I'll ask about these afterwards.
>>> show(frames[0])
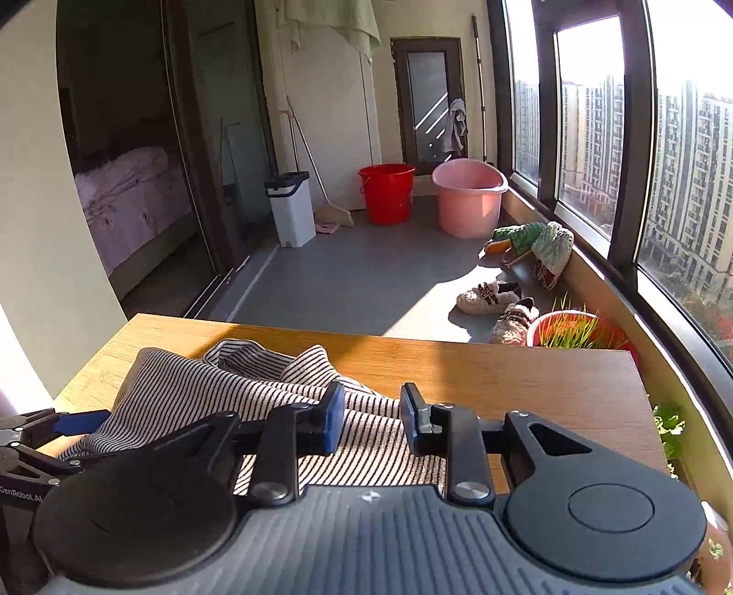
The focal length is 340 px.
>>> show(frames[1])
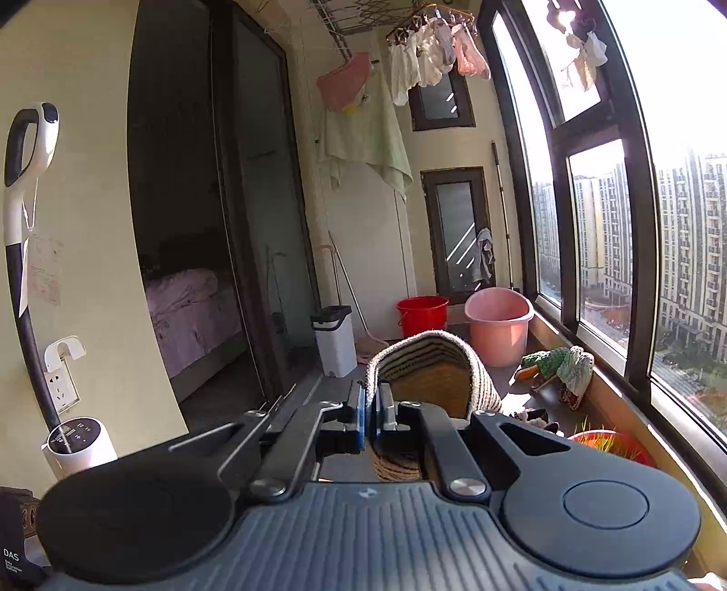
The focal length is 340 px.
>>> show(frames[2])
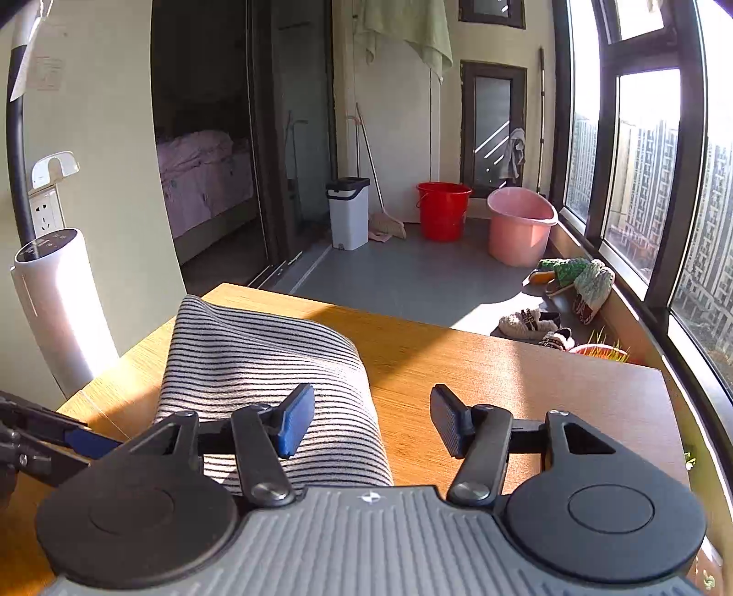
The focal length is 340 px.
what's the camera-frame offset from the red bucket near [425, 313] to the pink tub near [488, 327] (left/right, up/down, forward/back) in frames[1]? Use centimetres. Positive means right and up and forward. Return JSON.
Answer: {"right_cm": 30.8, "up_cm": -7.3, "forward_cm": -26.6}
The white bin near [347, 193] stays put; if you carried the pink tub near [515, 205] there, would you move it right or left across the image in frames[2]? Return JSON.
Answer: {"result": "left"}
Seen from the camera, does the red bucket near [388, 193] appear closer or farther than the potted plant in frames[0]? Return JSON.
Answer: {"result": "farther"}
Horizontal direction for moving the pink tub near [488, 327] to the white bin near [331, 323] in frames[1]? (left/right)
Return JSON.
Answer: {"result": "left"}
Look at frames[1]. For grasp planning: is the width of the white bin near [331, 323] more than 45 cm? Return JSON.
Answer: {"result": false}
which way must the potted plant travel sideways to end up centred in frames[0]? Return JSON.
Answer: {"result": "left"}
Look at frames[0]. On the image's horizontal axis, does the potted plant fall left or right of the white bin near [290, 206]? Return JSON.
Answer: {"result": "right"}
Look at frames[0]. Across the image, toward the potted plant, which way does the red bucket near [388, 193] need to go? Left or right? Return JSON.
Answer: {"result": "right"}
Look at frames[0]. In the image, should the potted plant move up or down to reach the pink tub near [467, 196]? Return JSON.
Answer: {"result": "up"}
